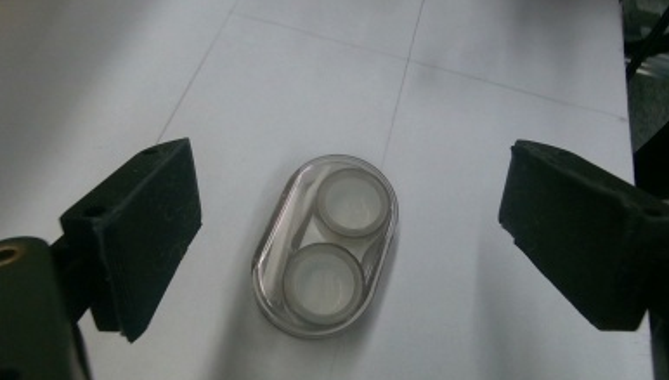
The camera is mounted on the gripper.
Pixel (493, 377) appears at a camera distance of 0.13 metres.
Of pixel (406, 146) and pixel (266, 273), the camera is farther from pixel (406, 146).
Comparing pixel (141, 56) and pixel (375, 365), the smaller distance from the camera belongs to pixel (375, 365).
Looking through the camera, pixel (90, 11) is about 0.18 metres away.
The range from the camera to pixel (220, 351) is 0.12 metres.
